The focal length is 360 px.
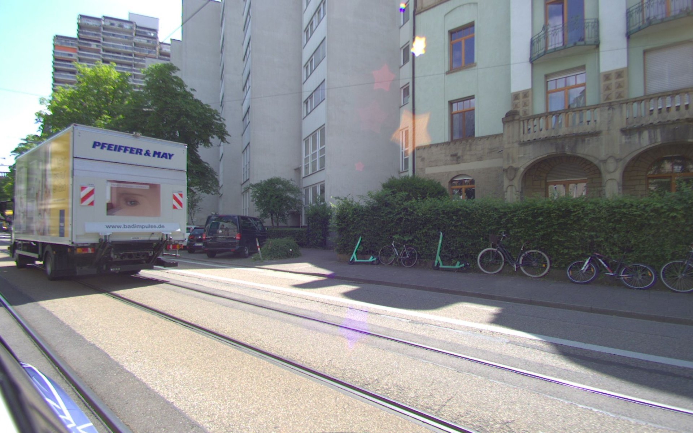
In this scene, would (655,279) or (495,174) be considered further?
(495,174)

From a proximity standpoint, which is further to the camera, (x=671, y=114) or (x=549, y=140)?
(x=549, y=140)

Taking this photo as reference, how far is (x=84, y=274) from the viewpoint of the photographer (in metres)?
8.66

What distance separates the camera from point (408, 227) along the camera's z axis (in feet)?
39.6

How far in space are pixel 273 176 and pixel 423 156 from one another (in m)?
14.5

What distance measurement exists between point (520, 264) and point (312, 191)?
60.8 ft

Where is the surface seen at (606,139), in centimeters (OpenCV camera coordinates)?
(869, -241, 1177)

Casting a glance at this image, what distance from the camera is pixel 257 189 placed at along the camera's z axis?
25.5 meters

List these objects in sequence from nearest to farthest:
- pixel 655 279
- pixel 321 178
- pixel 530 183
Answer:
pixel 655 279, pixel 530 183, pixel 321 178

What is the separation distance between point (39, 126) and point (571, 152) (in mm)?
39011

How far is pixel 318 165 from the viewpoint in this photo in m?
25.1

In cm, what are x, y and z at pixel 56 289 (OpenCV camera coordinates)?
(-635, 162, 803)

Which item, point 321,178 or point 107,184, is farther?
point 321,178

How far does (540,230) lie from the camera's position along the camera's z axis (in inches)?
374

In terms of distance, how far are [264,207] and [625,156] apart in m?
19.6

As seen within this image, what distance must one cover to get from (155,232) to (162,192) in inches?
35.3

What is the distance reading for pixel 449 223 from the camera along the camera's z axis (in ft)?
36.3

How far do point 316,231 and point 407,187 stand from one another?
926cm

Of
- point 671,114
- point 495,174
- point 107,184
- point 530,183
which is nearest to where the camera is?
point 107,184

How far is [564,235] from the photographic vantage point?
9.08 meters

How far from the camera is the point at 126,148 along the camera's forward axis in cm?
753

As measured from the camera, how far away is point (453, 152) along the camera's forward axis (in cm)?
1735

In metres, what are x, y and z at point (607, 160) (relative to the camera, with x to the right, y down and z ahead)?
(8.68, -1.74, 11.72)
